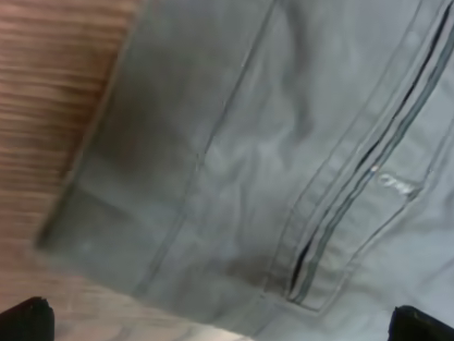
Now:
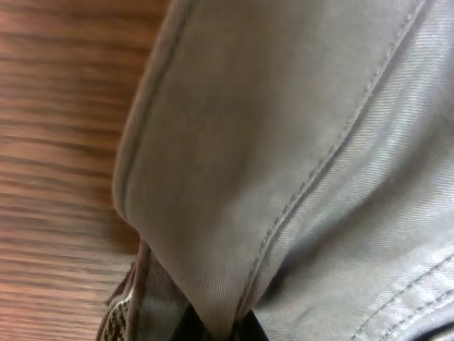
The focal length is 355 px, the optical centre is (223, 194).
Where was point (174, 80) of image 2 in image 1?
[127, 47]
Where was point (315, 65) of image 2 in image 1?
[203, 38]
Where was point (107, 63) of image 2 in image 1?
[88, 38]
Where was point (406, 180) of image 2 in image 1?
[263, 106]
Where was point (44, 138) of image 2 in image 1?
[48, 83]
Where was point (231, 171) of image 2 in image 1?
[161, 102]
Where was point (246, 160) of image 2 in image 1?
[170, 95]
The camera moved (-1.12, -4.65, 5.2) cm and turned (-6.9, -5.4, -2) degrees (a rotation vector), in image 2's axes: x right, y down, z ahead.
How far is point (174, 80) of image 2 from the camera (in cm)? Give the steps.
Match in image 1: (127, 47)
Lens distortion: small
Corrected for the turn = (127, 47) rotated by (6.9, 5.4, 2) degrees = (164, -5)
Disparity in y = -5 − 80 = -85 px
Pixels from centre = -5 − 194 = -199 px
Depth = (focal length × move down − pixels from centre × move ahead) / disparity = (355 × (-4.65) − (-199) × 5.2) / (-85) = (-1650.75 − (-1034.8)) / (-85) = -615.95 / (-85) = 7.2 cm
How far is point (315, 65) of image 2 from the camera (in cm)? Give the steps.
Match in image 1: (203, 38)
Lens distortion: small
Corrected for the turn = (203, 38) rotated by (6.9, 5.4, 2) degrees = (243, -16)
Disparity in y = -16 − 65 = -81 px
Pixels from centre = -16 − 194 = -210 px
Depth = (focal length × move down − pixels from centre × move ahead) / disparity = (355 × (-4.65) − (-210) × 5.2) / (-81) = (-1650.75 − (-1092)) / (-81) = -558.75 / (-81) = 6.9 cm
